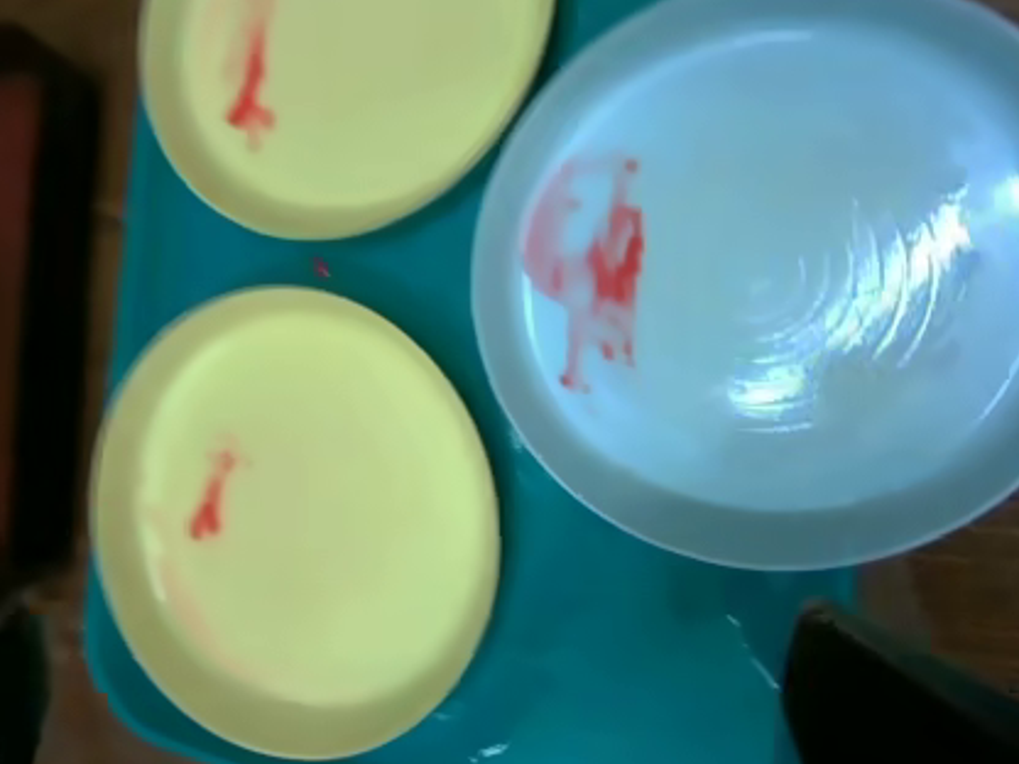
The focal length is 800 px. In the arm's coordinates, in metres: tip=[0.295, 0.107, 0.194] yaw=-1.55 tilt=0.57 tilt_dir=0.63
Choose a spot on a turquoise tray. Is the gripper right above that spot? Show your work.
Turquoise tray: at (613, 694)
Going straight down, the gripper lands at: (611, 466)
Gap right in the image ~ 0.000 m
Gap up in the image ~ -0.081 m
Image right, in the arm's axes = (cos(yaw), sin(yaw)) = (cos(-1.55), sin(-1.55)) = (0.021, -1.000)
Image up, in the arm's axes = (-sin(yaw), cos(yaw)) = (1.000, 0.021)
Move = gap right * image right + gap up * image up = 0.000 * (0.021, -1.000) + (-0.081) * (1.000, 0.021) = (-0.081, -0.002) m
Target = tip + move = (0.295, 0.107) + (-0.081, -0.002) = (0.214, 0.105) m
Length of the move = sqrt((-0.081)**2 + (-0.002)**2) = 0.081 m
Lined up (within 0.02 m)? 0.081 >= 0.02, so no
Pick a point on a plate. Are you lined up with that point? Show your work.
Plate: at (300, 505)
Going straight down, the gripper lands at: (611, 466)
Gap right in the image ~ -0.127 m
Gap up in the image ~ -0.023 m
Image right, in the arm's axes = (cos(yaw), sin(yaw)) = (cos(-1.55), sin(-1.55)) = (0.021, -1.000)
Image up, in the arm's axes = (-sin(yaw), cos(yaw)) = (1.000, 0.021)
Move = gap right * image right + gap up * image up = -0.127 * (0.021, -1.000) + (-0.023) * (1.000, 0.021) = (-0.026, 0.127) m
Target = tip + move = (0.295, 0.107) + (-0.026, 0.127) = (0.269, 0.234) m
Length of the move = sqrt((-0.026)**2 + 0.127**2) = 0.130 m
Lined up (within 0.02 m)? 0.130 >= 0.02, so no
